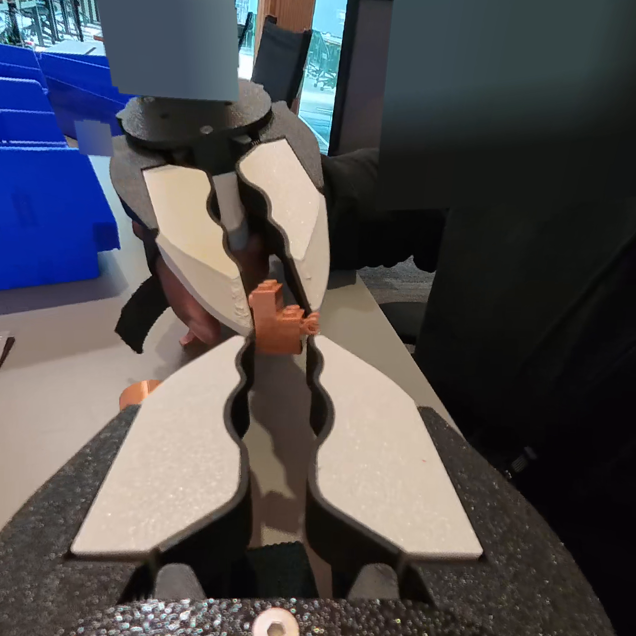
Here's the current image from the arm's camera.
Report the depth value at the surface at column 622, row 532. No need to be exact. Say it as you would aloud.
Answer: nineteen centimetres
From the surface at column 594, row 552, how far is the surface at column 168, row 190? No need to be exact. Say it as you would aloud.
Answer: twenty-seven centimetres
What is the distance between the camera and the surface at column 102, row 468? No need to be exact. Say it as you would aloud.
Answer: seven centimetres
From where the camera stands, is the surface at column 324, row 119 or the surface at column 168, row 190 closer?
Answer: the surface at column 168, row 190
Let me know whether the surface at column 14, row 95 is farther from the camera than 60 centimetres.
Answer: nope
